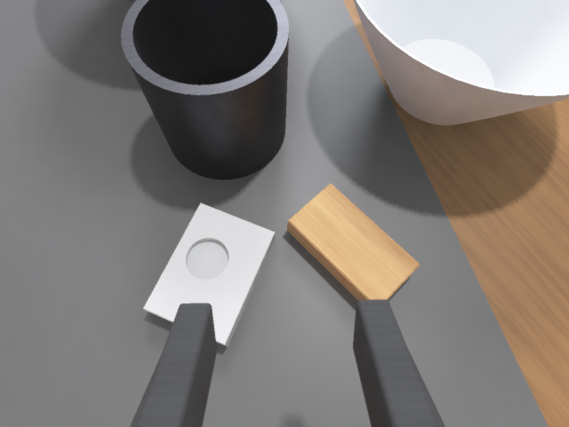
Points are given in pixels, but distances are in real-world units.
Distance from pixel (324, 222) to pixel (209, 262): 63 millimetres
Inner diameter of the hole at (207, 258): 22 millimetres
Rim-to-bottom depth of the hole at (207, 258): 4 millimetres
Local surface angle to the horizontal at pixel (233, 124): 90°
